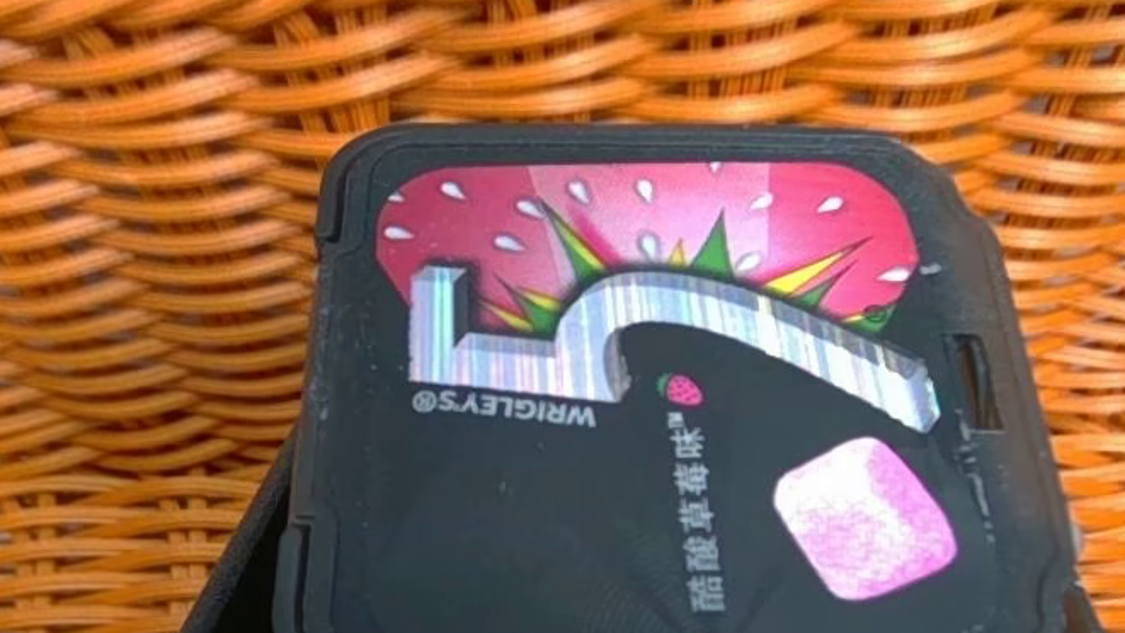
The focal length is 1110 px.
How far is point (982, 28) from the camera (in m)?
0.13
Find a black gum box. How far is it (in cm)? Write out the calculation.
Pixel: (673, 584)
Opposite edges: (291, 513), (1066, 513)
Span in the image = 1066 − 291 = 775 px
True span ≈ 4.6 cm
Depth = focal length × true span ÷ span in the image = 1110 × 4.6 ÷ 775 = 6.6 cm
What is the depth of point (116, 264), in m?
0.15
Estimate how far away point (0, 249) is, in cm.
14.8
